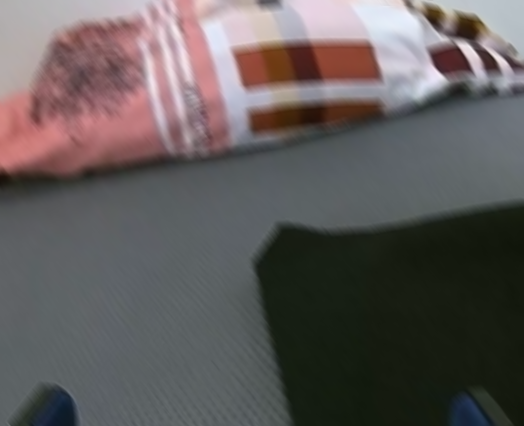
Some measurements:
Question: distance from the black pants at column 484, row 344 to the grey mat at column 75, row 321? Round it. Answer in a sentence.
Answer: The estimated distance from the grey mat at column 75, row 321 to the black pants at column 484, row 344 is 29 cm.

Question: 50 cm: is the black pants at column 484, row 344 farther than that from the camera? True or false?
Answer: False.

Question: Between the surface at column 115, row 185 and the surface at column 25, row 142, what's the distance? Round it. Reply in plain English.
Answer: Straight-line distance, the surface at column 115, row 185 to the surface at column 25, row 142: 14 cm.

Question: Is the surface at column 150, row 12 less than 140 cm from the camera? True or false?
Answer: True.

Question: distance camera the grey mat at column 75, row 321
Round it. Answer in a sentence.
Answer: Measured from the camera, the grey mat at column 75, row 321 is 34 cm away.

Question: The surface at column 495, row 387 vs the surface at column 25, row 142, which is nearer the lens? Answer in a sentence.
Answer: In this photo, of the surface at column 495, row 387 and the surface at column 25, row 142, the one closer to the camera is the surface at column 495, row 387.

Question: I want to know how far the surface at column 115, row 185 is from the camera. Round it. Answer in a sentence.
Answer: Along the camera's viewing axis, the surface at column 115, row 185 is 52 cm out.

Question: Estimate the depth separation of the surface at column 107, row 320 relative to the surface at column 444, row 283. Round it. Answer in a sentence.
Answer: How much farther the surface at column 107, row 320 is than the surface at column 444, row 283 from the camera: 6 cm.

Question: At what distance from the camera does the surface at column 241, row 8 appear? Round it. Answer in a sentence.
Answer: The depth at the surface at column 241, row 8 is 56 cm.

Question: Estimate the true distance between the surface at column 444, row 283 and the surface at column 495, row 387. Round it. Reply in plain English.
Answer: Straight-line distance, the surface at column 444, row 283 to the surface at column 495, row 387: 7 cm.

